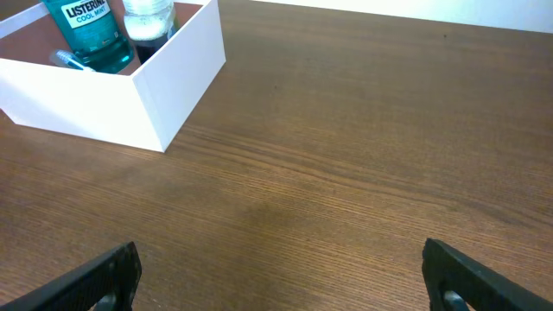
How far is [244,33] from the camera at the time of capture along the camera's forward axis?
1.583 ft

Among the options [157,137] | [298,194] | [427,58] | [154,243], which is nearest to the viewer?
[154,243]

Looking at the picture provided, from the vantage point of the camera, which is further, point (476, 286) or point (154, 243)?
point (154, 243)

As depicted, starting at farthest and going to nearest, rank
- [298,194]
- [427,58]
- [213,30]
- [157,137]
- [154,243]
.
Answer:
[427,58] → [213,30] → [157,137] → [298,194] → [154,243]

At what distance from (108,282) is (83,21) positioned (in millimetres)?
368

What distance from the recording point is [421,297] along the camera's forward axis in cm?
19.9

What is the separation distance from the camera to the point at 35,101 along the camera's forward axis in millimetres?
280

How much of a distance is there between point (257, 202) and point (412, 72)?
0.30 meters

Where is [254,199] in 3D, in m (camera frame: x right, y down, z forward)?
(-0.018, 0.041, 0.257)

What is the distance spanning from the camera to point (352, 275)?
0.692 ft

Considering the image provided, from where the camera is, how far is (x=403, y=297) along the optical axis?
0.20m

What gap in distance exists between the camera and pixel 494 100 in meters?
0.35

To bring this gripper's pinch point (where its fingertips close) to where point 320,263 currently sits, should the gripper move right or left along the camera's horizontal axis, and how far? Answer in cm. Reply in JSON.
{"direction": "right", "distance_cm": 3.6}

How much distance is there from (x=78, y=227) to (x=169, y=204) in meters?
0.08

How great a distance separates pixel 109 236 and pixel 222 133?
0.482 feet

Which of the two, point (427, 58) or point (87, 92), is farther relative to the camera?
point (427, 58)

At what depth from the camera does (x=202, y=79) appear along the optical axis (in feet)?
1.16

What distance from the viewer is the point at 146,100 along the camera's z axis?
0.822 feet

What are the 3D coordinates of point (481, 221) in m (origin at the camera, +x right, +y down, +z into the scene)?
(0.179, 0.058, 0.239)

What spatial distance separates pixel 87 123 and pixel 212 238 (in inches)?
7.22

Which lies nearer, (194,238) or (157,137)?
(194,238)

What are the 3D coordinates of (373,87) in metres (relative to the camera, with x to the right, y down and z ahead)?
(0.132, -0.089, 0.371)

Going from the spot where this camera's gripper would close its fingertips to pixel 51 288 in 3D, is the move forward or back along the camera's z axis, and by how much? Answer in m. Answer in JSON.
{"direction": "back", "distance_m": 0.031}

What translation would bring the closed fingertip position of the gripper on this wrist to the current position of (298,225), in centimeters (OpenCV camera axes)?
(2.1, 2.6, 14.3)

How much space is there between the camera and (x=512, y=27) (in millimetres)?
493

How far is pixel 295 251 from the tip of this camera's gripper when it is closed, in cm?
13.6
